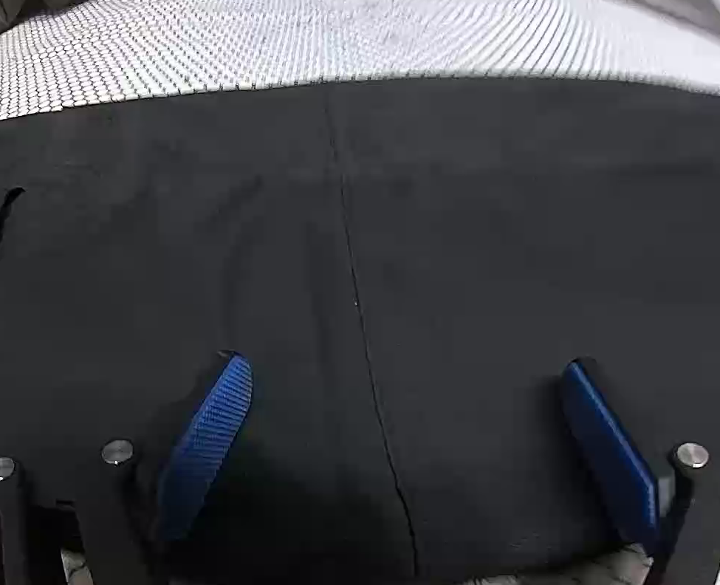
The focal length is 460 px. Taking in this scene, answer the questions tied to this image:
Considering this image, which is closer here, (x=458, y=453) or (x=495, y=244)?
(x=458, y=453)

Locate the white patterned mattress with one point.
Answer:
(343, 17)

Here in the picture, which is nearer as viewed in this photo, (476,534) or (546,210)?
(476,534)

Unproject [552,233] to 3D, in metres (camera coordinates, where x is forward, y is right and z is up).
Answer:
(0.173, 0.077, 0.023)

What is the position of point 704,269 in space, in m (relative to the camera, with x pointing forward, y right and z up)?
(0.159, 0.149, 0.006)

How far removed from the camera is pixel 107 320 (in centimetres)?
15.0

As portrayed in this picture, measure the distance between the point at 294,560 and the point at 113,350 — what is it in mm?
90

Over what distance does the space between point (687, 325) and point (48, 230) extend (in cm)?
27.3

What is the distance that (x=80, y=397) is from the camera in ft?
0.428

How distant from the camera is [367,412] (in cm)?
13.2

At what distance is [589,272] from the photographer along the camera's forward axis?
0.525 feet

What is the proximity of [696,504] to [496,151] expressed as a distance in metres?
0.172

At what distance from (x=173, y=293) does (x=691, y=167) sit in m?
0.256

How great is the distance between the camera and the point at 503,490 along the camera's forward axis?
0.115 metres

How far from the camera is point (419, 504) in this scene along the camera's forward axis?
4.56 inches

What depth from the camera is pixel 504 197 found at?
0.183m

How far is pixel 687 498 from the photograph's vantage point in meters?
0.063

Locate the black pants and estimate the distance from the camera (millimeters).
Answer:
(418,231), 174 millimeters

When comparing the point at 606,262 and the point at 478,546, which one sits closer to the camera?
the point at 478,546
